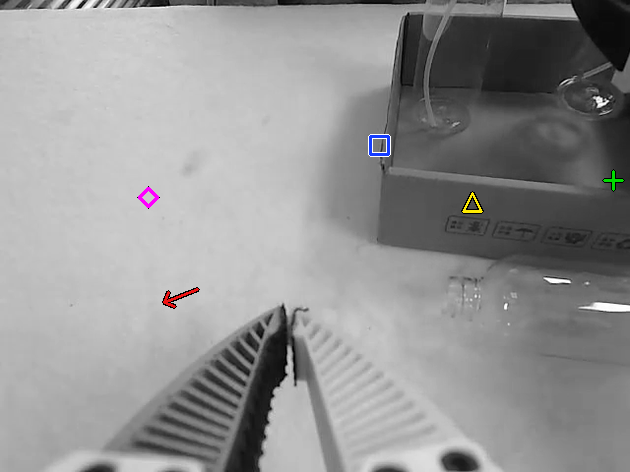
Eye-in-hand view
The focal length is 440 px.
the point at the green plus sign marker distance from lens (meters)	0.28
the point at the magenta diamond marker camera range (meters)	0.30
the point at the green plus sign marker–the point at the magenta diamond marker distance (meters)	0.30
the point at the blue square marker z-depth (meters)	0.31
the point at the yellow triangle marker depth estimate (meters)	0.22
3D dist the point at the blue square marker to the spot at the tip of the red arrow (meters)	0.18
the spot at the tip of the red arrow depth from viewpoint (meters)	0.25
